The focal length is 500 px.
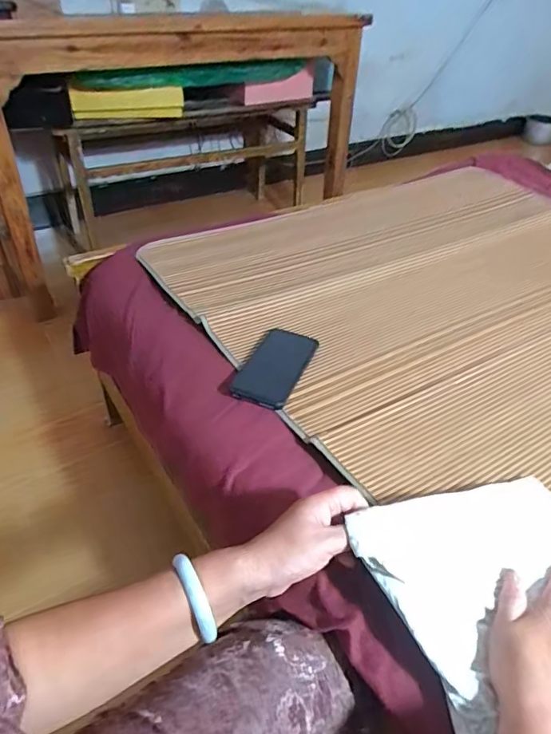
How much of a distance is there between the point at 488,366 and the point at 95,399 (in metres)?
0.951

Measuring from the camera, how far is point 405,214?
1162 mm

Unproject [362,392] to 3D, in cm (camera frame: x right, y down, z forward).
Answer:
(12.1, 3.6, 68.8)

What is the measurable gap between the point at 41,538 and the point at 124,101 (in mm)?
1317

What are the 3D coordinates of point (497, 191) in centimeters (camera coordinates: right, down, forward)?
(56.2, -44.3, 125.6)

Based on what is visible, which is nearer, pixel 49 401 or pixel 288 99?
pixel 49 401

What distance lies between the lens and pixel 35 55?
50.25 inches

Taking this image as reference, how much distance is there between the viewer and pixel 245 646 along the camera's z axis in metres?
0.482

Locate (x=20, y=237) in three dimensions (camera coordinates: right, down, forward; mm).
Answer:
(-756, -385, 1474)

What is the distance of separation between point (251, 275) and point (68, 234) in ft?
5.163

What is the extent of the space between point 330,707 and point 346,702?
1.7cm

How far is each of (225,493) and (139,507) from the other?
549mm

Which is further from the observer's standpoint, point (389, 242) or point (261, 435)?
point (389, 242)

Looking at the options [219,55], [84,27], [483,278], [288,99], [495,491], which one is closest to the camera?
[495,491]

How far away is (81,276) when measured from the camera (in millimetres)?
994

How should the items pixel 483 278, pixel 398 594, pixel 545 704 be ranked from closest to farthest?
pixel 545 704 → pixel 398 594 → pixel 483 278

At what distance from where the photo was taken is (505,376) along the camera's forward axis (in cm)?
72.8

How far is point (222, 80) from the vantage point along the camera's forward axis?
1.556 meters

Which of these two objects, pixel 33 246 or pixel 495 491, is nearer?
pixel 495 491

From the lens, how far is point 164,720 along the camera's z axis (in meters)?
0.437

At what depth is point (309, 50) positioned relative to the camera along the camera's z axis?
155.4 cm

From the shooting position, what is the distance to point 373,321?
0.820 meters

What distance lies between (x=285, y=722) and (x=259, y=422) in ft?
1.028
